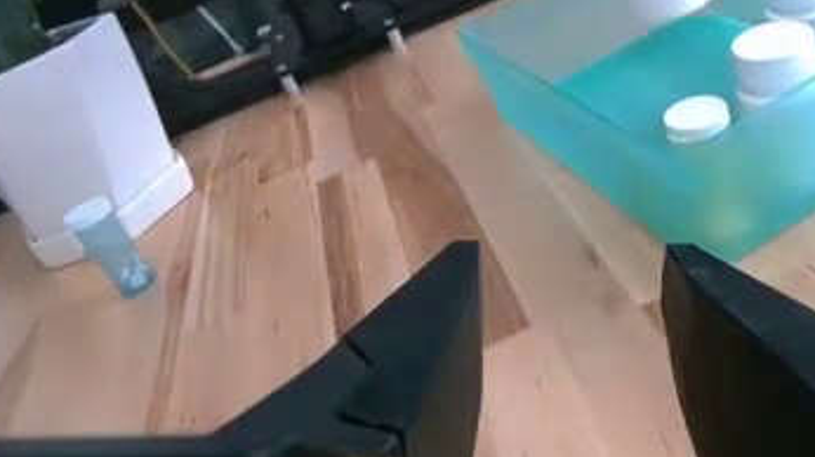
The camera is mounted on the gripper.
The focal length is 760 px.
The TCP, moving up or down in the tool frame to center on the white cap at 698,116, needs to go 4.7 centimeters down.
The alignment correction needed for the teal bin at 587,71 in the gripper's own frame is 4.2 centimeters right and 9.0 centimeters down.
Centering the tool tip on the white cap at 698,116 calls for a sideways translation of 6.7 centimeters right.
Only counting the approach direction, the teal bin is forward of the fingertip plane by 43.3 centimeters.
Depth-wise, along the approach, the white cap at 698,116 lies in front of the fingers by 20.7 centimeters.
